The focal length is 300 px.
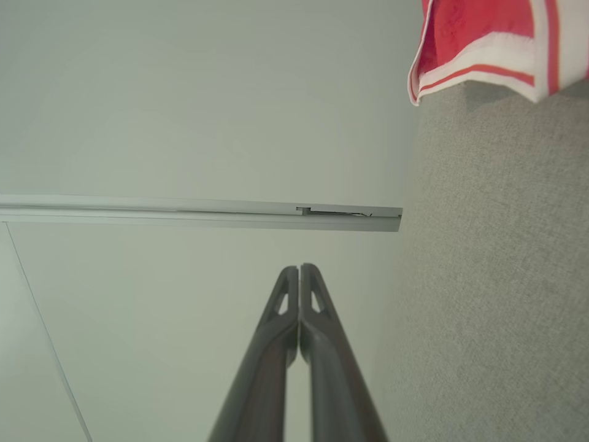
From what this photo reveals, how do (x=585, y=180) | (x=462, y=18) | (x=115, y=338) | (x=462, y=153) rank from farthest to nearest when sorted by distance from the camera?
(x=115, y=338) → (x=462, y=153) → (x=462, y=18) → (x=585, y=180)

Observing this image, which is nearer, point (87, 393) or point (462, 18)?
point (462, 18)

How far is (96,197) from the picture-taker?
29.01 inches

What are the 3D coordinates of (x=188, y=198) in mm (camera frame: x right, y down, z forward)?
(-261, -54, 743)

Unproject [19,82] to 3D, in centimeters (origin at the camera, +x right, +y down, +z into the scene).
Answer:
(-59.4, -29.9, 65.1)

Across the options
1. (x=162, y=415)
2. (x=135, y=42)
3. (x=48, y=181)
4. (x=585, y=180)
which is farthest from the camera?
(x=162, y=415)

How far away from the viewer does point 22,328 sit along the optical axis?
0.86m

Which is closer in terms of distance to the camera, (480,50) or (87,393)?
(480,50)

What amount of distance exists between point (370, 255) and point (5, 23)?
95.3 centimetres

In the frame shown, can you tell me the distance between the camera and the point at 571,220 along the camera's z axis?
14.9 centimetres

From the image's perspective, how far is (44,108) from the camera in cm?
67.0

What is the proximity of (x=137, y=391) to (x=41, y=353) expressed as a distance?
319 mm

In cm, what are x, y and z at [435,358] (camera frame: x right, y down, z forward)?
(13.0, 12.8, 27.3)

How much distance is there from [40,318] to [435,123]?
1.11m

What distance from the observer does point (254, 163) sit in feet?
2.36

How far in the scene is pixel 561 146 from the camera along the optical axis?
160mm

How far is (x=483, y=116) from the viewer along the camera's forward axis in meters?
0.23

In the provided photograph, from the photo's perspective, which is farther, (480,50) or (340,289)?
(340,289)

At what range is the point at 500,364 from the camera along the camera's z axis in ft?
0.62

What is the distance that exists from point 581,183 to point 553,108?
47 millimetres

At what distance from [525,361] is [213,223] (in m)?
0.70

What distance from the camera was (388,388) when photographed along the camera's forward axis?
401 mm

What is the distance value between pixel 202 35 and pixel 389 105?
16.11 inches
